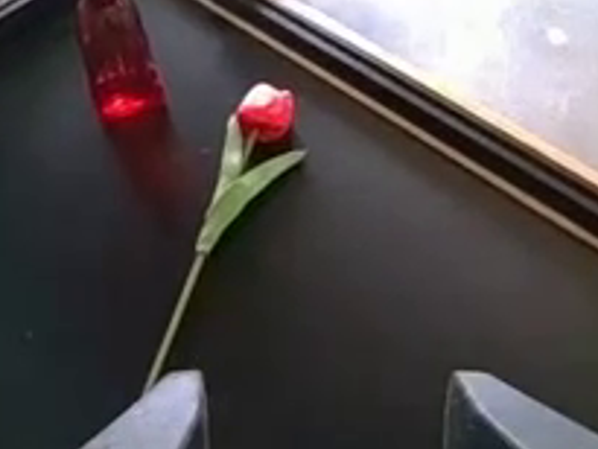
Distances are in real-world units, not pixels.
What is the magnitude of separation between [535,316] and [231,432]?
190mm

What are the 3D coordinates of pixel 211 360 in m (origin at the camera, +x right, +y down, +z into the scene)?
(-0.052, 0.080, 0.557)

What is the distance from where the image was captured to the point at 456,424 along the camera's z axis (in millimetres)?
103

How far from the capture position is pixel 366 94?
691 millimetres

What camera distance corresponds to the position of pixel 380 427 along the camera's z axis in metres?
0.521

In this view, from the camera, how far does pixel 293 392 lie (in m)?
0.539

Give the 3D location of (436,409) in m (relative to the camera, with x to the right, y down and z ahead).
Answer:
(0.075, 0.103, 0.526)

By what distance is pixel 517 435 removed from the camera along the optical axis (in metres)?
0.087

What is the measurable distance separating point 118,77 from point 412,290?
0.861 ft

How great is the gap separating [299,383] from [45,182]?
246mm

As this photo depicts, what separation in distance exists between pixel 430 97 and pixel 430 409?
0.779 feet

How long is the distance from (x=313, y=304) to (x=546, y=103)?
4.701ft

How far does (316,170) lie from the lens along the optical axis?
2.134ft

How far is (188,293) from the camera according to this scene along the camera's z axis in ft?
1.933

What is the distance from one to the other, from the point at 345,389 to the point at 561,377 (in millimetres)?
120

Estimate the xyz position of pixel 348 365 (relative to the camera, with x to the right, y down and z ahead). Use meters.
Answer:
(0.028, 0.082, 0.548)

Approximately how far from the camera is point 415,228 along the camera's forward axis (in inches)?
24.05

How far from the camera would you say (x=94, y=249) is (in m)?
0.619
